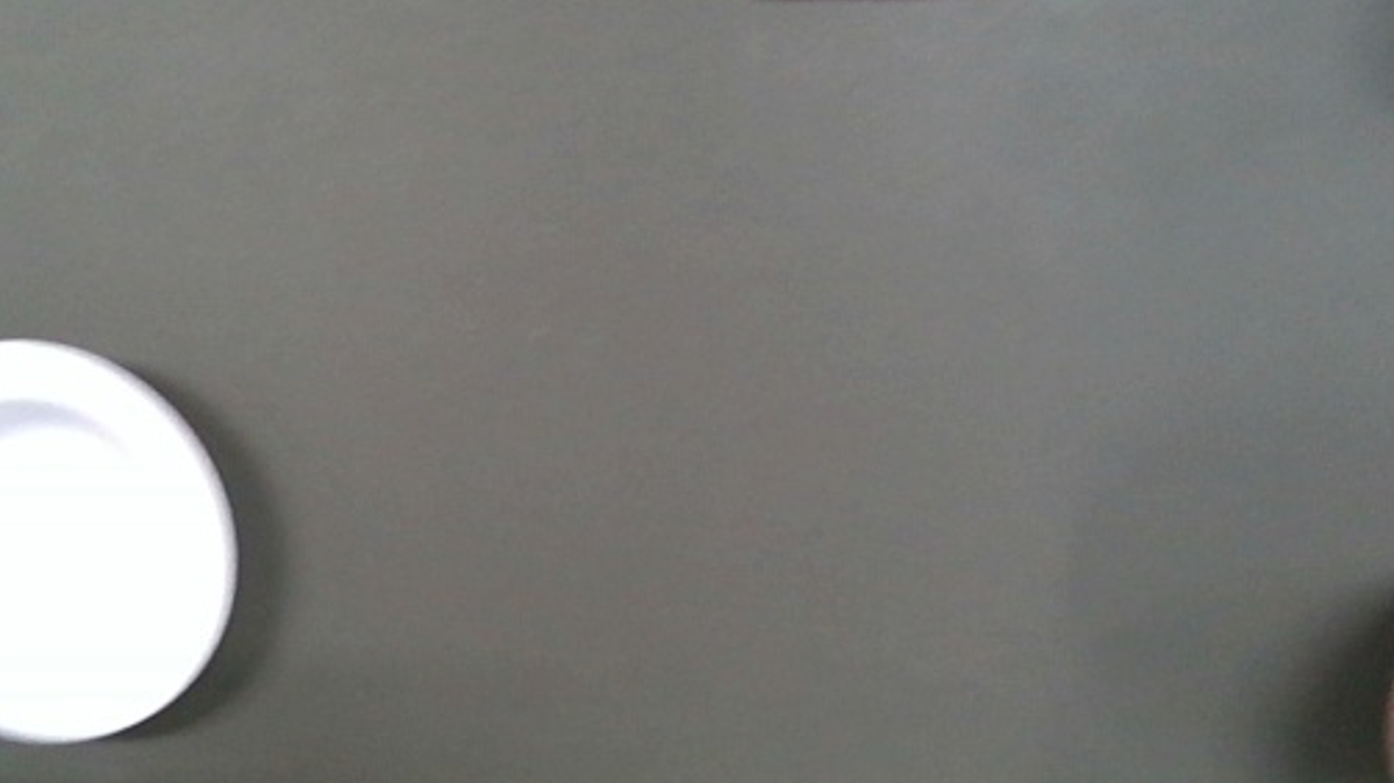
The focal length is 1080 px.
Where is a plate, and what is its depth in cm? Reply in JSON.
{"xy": [34, 526], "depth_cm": 60.0}
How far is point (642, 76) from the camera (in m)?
0.528
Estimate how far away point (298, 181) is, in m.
0.557
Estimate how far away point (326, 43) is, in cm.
54.1
